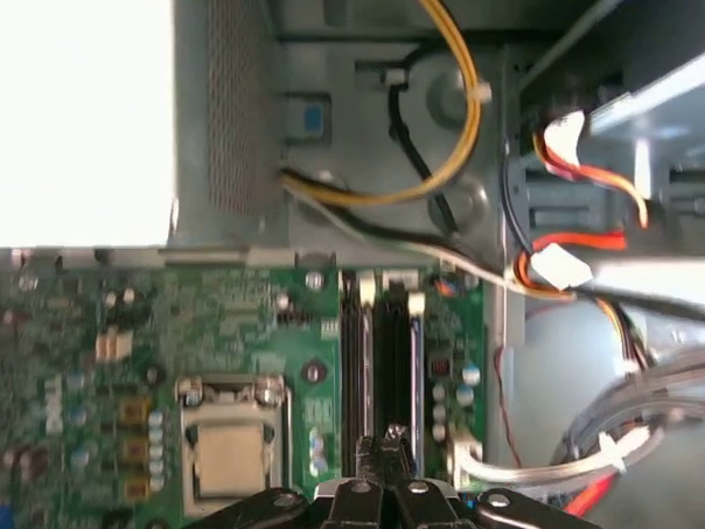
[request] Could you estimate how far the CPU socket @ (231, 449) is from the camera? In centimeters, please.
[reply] 21.1cm
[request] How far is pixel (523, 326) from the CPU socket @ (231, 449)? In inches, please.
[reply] 5.9in
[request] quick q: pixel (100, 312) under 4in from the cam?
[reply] no
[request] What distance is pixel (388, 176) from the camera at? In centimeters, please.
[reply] 22.8cm
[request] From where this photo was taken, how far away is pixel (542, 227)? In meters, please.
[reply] 0.223m
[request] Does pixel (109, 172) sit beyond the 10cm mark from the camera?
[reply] no
